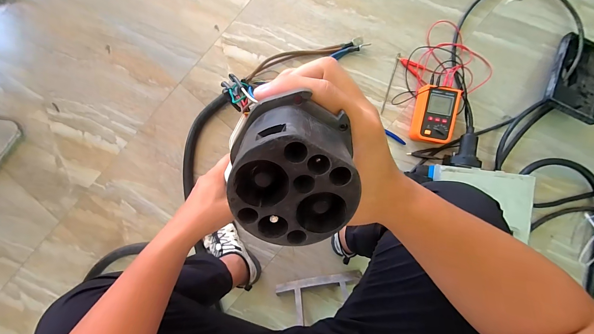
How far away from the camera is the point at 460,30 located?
0.817 meters

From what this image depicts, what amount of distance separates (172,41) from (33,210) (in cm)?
82.1

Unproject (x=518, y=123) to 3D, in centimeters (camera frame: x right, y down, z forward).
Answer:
(67.9, -13.2, 78.3)

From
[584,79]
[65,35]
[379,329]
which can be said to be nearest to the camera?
[379,329]

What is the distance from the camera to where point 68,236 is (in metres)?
0.877

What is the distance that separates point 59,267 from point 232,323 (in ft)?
2.770

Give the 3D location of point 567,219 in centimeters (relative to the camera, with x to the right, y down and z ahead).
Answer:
(85.3, 16.7, 80.7)

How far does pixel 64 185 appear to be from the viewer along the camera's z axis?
87.4 cm

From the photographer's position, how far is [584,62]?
2.573 ft

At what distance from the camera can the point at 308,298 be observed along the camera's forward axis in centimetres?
82.2

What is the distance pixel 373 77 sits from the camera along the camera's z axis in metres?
0.837

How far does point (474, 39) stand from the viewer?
2.659ft

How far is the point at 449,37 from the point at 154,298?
3.274 feet

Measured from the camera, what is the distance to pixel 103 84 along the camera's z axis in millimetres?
865

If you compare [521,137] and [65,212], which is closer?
[521,137]

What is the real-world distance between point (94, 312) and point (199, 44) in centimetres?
79.9

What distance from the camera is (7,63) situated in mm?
899

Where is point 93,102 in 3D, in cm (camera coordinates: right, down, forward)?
(-69.3, -21.8, 87.1)

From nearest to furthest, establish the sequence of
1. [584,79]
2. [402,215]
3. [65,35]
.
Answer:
[402,215] → [584,79] → [65,35]

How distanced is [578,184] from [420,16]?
2.352ft

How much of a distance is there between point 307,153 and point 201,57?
2.863 feet

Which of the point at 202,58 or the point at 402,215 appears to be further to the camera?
the point at 202,58

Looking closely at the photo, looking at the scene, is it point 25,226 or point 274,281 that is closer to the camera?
point 274,281
